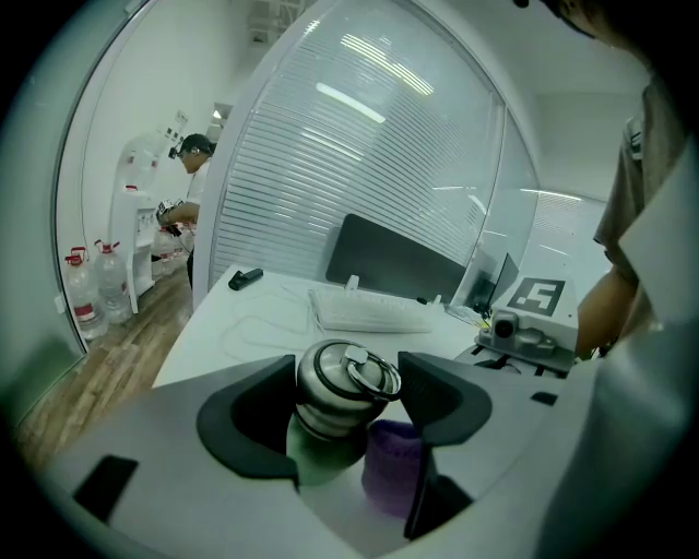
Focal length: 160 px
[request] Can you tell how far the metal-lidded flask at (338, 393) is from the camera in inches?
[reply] 3.4 inches.
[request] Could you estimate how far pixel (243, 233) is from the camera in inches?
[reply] 17.9 inches.
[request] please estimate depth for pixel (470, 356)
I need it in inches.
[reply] 5.4 inches.
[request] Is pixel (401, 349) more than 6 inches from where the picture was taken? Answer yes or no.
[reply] Yes.
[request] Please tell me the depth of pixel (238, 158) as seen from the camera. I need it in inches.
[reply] 14.5 inches.
